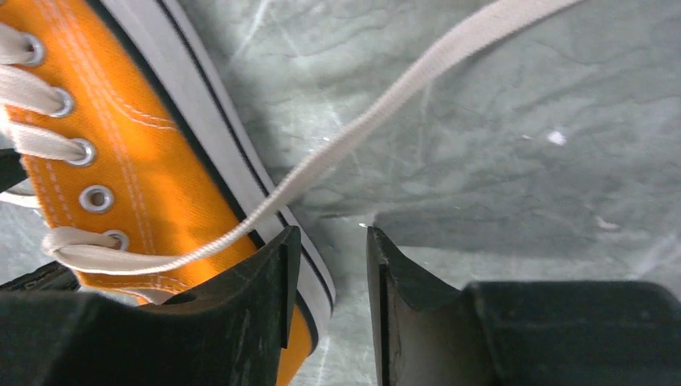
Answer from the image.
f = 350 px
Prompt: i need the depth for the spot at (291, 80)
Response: The distance from the camera to the spot at (291, 80) is 4.9 inches.

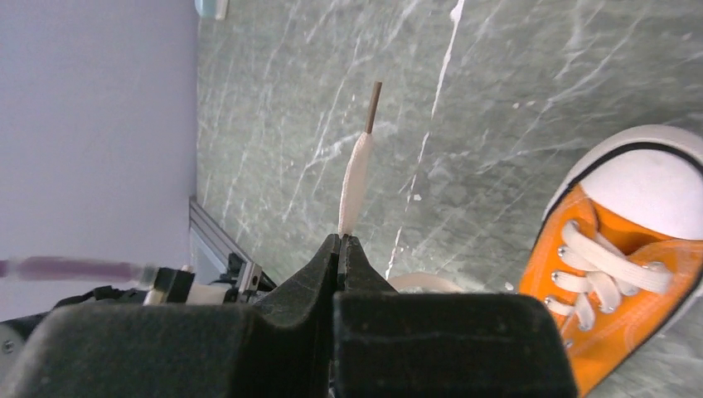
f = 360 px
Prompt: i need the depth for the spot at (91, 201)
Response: The distance from the camera to the spot at (91, 201) is 24.8 inches.

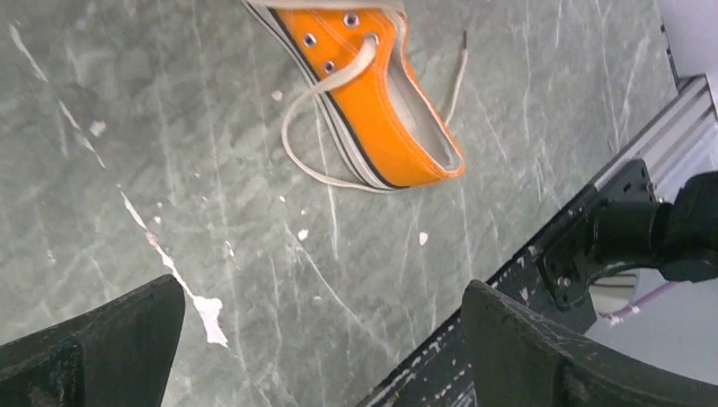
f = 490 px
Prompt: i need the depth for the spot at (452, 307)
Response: The distance from the camera to the spot at (452, 307) is 16.2 inches.

